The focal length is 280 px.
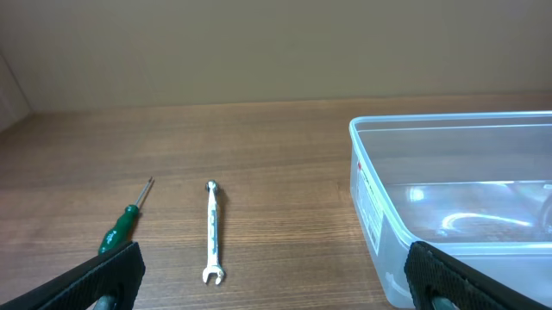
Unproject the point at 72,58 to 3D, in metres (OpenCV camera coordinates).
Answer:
(-0.414, -0.196, 0.559)

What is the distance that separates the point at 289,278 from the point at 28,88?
680mm

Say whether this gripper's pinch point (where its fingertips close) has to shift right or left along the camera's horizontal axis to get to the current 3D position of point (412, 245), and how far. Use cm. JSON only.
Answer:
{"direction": "right", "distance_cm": 4.6}

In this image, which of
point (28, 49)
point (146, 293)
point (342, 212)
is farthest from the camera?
point (28, 49)

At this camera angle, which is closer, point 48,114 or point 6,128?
point 6,128

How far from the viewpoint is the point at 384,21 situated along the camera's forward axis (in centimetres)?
53.9

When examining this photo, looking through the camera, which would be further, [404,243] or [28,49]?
[28,49]

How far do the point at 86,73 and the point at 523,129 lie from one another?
0.746 meters

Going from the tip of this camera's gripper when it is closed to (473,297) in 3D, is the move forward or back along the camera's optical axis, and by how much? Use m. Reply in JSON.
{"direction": "back", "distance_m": 0.031}

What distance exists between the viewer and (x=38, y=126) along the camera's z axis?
1.824ft

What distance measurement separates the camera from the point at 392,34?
1.816 feet

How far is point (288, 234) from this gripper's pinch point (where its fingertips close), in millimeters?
222

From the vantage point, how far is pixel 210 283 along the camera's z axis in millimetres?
264

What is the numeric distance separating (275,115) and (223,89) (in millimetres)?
135

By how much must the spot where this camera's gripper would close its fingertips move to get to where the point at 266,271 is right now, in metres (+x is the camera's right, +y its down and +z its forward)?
(-0.010, 0.079, 0.177)

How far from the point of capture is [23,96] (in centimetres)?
59.2

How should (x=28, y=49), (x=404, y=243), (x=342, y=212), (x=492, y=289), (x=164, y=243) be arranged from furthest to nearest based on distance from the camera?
(x=28, y=49) → (x=342, y=212) → (x=164, y=243) → (x=404, y=243) → (x=492, y=289)

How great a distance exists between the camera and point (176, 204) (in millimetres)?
356

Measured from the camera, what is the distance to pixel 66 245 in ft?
1.000

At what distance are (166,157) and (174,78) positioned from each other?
0.219 m

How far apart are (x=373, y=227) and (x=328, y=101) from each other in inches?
15.48

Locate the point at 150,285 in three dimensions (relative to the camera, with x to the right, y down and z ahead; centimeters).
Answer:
(-12.0, 12.3, 26.4)

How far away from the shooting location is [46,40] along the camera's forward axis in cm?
54.1

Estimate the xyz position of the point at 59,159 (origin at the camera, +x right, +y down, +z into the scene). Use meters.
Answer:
(-0.354, 0.006, 0.451)

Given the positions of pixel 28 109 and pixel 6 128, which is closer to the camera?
pixel 6 128

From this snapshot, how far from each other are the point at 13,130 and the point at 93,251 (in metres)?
0.429

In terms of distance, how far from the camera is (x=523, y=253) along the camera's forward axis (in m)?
0.177
